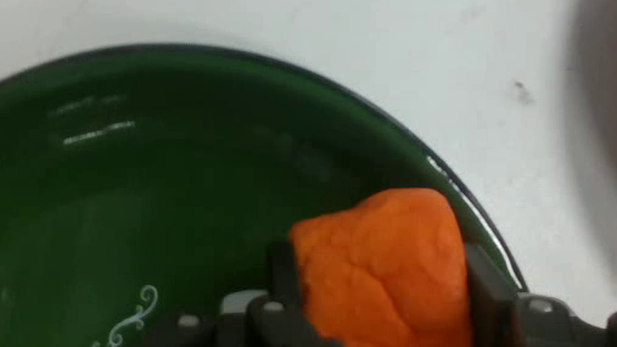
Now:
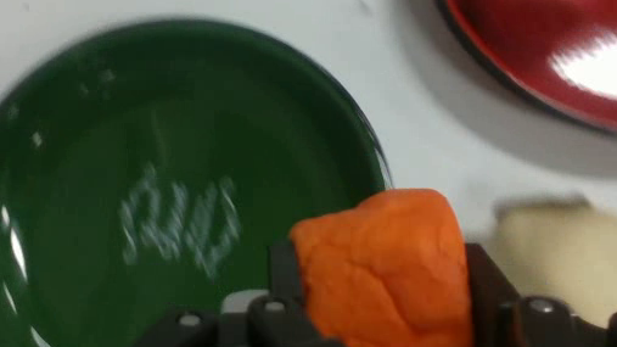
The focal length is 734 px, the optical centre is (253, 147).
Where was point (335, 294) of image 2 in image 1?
moved
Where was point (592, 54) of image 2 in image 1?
out of view
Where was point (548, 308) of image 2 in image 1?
on the gripper
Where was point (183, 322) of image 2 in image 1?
on the gripper
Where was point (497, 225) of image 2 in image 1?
out of view
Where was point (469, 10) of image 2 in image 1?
out of view
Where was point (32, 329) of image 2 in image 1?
out of view
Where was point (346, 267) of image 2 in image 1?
moved
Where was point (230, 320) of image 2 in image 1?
on the gripper
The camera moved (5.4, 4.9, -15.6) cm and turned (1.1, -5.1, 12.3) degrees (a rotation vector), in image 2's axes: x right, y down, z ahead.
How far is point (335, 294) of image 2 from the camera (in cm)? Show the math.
Same point in image 1: it moved, so can't triangulate
Depth ~ 16.0 cm
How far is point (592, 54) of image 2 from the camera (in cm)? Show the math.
Same point in image 1: out of view, so can't triangulate
Depth ~ 40.4 cm
